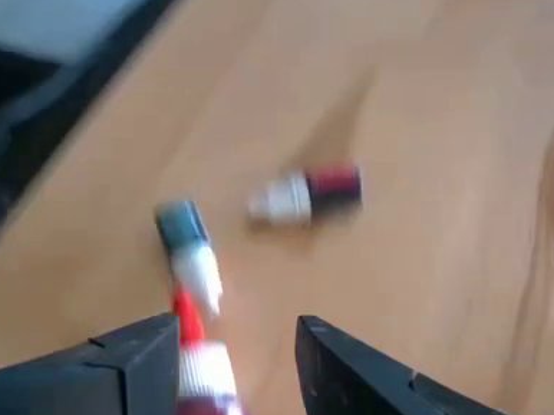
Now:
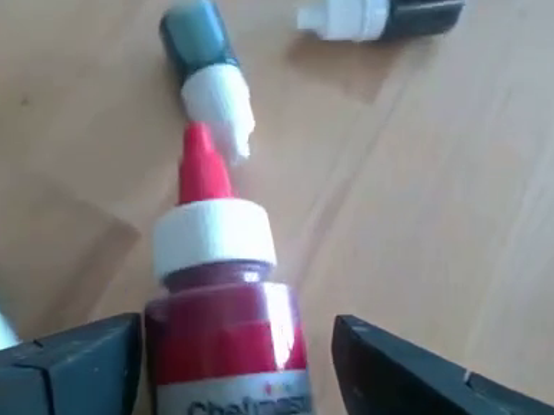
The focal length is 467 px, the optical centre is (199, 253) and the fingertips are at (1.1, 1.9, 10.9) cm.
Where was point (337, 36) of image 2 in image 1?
[278, 223]
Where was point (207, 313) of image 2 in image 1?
out of view
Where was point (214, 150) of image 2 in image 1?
[194, 311]
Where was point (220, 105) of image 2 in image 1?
[196, 275]
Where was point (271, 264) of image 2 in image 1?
[233, 394]
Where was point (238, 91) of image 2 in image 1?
[209, 265]
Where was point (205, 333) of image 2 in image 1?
out of view
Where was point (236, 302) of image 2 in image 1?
out of view
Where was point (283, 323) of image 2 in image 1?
out of view
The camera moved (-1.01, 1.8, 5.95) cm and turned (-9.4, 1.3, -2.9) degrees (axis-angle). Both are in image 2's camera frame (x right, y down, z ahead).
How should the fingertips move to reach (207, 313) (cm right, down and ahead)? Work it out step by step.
Match in image 1: out of view, so can't triangulate
Depth ≈ 9.2 cm
Right of the camera = (x − centre x) × depth / focal length = (207 − 199) × 9.2 / 467 = 0.2 cm
Down from the camera = (y − centre y) × depth / focal length = (313 − 253) × 9.2 / 467 = 1.2 cm
From the fingertips = (right, down, depth) − fingertips = (0.2, 1.2, 9.2) − (1.1, 1.9, 10.9) = (-0.9, -0.7, -1.7) cm
If I closed now, would that point be between the fingertips? maybe
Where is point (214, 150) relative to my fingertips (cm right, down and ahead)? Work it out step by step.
Match in image 1: (194, 311)
Lens distortion: small
Corrected for the turn = (194, 311) rotated by (9.4, -1.3, 2.9) degrees = (182, 234)
Shift in y = 234 − 150 = 84 px
Pixels from centre = 234 − 253 = -19 px
Depth = (focal length × move down − pixels from centre × move ahead) / shift = (467 × 1.8 − (-19) × 5.95) / 84 = (840.6 − (-113.05)) / 84 = 953.65 / 84 = 11.4 cm
Right of the camera = (x − centre x) × depth / focal length = (214 − 199) × 11.4 / 467 = 0.4 cm
Down from the camera = (y − centre y) × depth / focal length = (150 − 253) × 11.4 / 467 = -2.5 cm
From the fingertips = (right, down, depth) − fingertips = (0.4, -2.5, 11.4) − (1.1, 1.9, 10.9) = (-0.7, -4.4, 0.5) cm
If I closed now, would that point be between the fingertips? no
